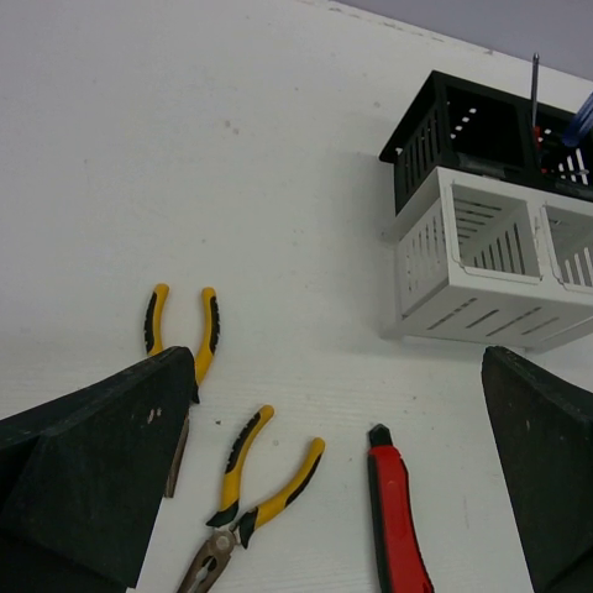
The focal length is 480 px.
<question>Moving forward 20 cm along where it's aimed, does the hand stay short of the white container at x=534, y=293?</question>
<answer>no</answer>
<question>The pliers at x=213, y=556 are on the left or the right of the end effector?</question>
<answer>Left, I think.</answer>
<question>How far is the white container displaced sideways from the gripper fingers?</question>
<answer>Around 14.3 cm to the right.</answer>
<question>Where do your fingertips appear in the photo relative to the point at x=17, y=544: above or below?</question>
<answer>The fingertips appear above the point at x=17, y=544 in the photo.</answer>
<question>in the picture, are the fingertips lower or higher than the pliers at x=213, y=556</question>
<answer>In the picture, the fingertips appear higher than the pliers at x=213, y=556.</answer>
